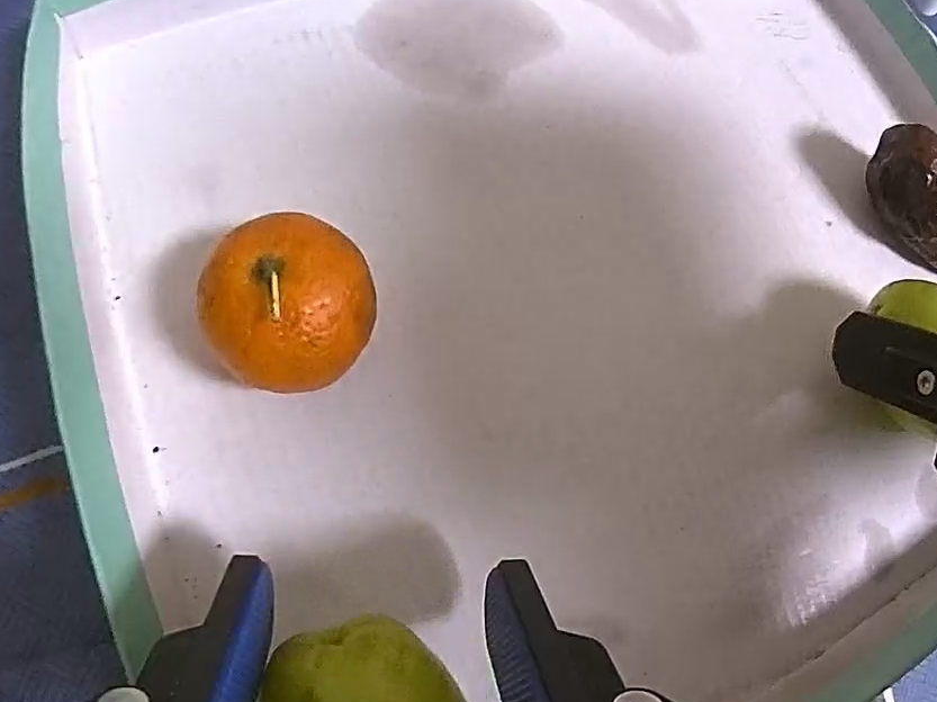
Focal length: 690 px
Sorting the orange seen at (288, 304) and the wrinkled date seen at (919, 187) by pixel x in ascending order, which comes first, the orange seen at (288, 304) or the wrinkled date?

The orange.

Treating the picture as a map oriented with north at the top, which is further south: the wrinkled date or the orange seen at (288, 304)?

The orange.

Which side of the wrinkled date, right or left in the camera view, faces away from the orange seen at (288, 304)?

Right.

